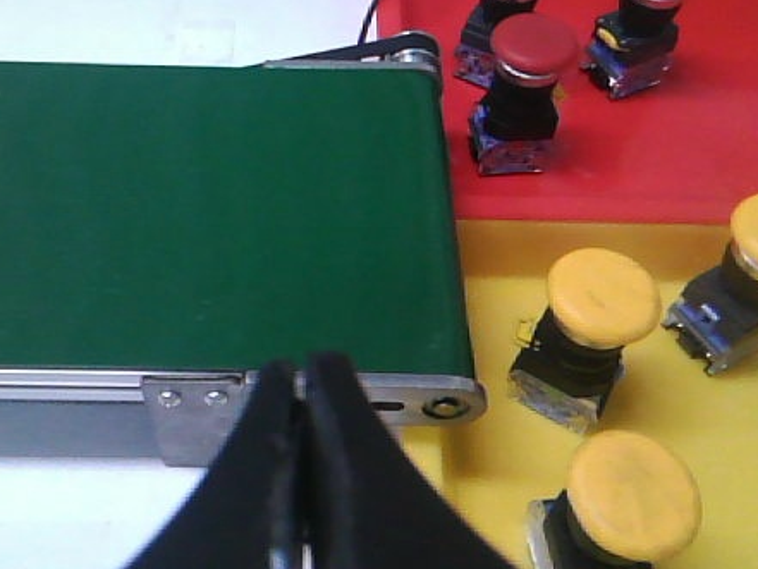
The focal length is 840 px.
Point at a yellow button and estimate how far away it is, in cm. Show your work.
Location: (633, 495)
Edges: (591, 538), (674, 455)
Size in the image = sqrt((674 - 591)**2 + (538 - 455)**2) = 117 px
Actual size ~ 3.6 cm
Depth = focal length * actual size / size in the image = 840 * 3.6 / 117 = 25.8 cm
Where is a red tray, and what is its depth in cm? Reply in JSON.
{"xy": [746, 117], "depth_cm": 45.3}
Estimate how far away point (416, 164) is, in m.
0.339
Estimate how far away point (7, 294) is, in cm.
29.8
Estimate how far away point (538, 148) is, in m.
0.412
